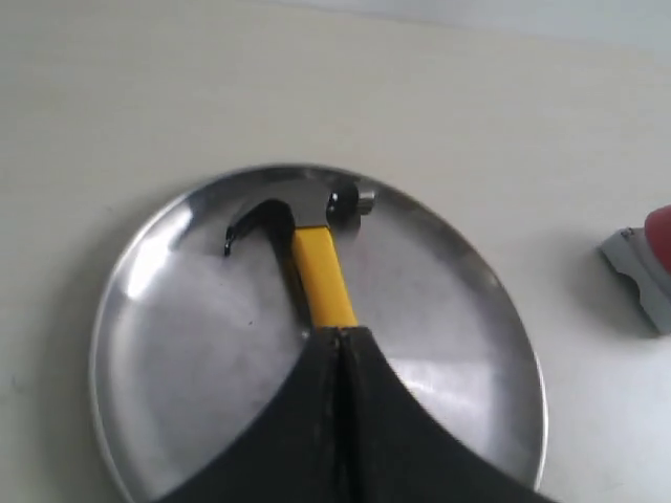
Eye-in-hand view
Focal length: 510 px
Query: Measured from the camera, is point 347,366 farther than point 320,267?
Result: Nope.
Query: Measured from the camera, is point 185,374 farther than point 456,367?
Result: Nope.
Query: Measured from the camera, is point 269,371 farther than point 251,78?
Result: Nope.
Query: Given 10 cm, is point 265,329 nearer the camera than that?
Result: Nope.
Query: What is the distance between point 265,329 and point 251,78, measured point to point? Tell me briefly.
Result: Straight line: 21.4 cm.
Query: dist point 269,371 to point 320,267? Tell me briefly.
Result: Around 6.5 cm, point to point.
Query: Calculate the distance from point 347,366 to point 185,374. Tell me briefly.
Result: About 19.7 cm, straight-line.
